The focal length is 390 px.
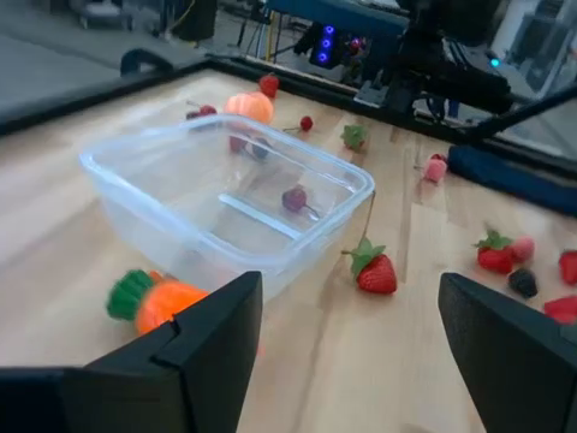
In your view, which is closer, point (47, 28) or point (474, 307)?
point (474, 307)

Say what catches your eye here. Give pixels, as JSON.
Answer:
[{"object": "pink-orange round fruit", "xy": [249, 107]}, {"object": "clear tupperware", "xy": [230, 197]}]

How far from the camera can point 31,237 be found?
1.082ft

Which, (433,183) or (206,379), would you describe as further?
(433,183)

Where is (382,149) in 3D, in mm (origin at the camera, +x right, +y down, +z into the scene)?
(162, -114, 658)

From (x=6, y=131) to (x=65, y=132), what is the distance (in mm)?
58

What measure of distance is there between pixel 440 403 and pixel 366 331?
0.074 m

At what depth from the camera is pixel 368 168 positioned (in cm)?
57.4

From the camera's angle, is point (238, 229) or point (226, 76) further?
point (226, 76)

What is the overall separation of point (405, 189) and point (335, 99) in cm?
33.4

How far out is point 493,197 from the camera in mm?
585

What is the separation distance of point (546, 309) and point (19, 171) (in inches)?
21.16

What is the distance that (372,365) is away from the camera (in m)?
0.280

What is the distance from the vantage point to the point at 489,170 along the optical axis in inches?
25.23

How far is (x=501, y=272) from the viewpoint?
1.331 ft

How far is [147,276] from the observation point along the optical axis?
0.863 ft

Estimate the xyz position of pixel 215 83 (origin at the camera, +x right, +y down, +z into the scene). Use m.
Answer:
(-0.145, -0.268, 0.801)

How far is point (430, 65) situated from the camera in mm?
639
